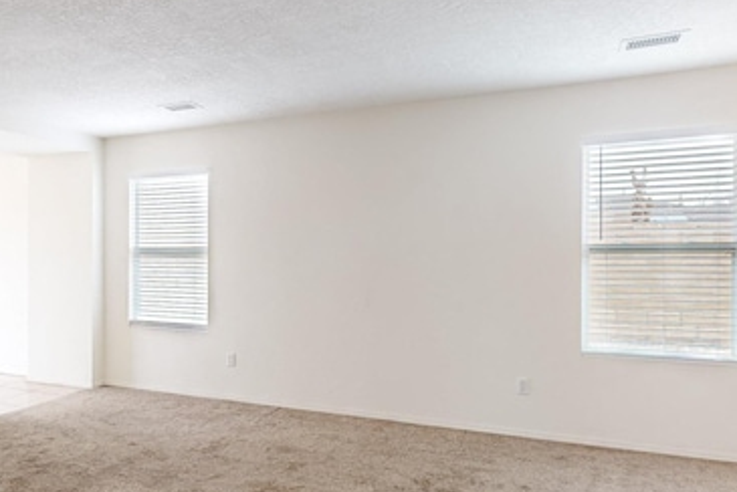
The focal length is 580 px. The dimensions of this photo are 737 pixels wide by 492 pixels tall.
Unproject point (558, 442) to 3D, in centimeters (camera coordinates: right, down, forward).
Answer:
(137, 145, 435)

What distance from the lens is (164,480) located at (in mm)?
3365

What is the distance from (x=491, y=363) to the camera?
457 centimetres

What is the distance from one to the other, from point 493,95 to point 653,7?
158cm

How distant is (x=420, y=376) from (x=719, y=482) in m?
2.06

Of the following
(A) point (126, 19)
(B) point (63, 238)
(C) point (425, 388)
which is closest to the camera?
(A) point (126, 19)

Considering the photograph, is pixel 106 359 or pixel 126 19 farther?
pixel 106 359

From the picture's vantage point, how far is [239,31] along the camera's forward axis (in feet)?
10.6

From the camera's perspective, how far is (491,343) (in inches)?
180

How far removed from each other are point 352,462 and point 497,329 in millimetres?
1552

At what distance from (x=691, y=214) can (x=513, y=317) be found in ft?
4.51

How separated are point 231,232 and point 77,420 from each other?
2.10 metres

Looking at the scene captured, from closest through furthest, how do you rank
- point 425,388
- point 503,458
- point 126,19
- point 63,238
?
point 126,19 → point 503,458 → point 425,388 → point 63,238

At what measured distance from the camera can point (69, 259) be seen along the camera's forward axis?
19.2 ft

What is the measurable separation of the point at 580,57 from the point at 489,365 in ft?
7.52

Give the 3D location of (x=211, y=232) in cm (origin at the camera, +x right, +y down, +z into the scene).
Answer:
(-154, -12, 552)

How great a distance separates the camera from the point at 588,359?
4334mm

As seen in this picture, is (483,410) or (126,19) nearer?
(126,19)

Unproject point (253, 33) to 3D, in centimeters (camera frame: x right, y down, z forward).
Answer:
(-66, -121, 328)

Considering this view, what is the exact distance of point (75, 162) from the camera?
5.86 m

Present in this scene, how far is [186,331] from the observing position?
221 inches

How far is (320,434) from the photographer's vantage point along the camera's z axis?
4407 millimetres

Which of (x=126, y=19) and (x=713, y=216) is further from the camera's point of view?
(x=713, y=216)
